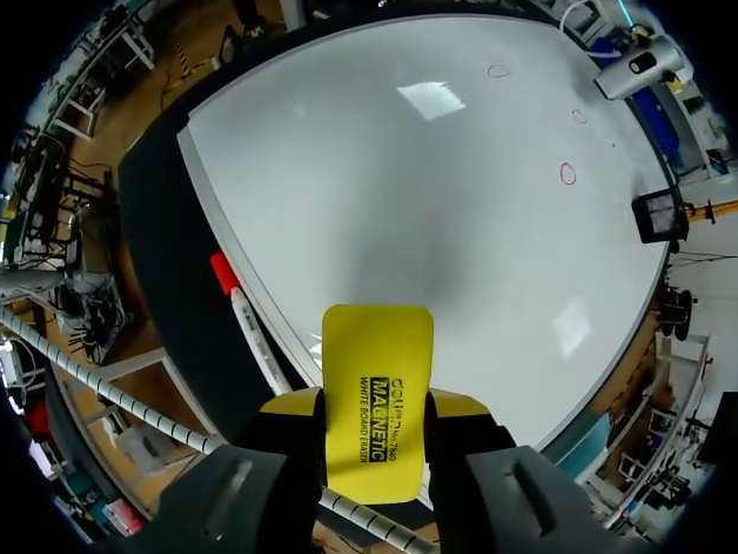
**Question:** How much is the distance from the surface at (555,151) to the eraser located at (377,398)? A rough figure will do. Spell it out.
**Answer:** thirty-two centimetres

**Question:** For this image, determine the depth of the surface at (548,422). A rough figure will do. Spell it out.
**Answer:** twenty centimetres

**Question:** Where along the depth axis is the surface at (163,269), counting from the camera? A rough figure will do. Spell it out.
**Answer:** nineteen centimetres

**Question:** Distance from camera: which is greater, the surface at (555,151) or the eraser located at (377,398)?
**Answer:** the surface at (555,151)

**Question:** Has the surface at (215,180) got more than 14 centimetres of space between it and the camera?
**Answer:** yes

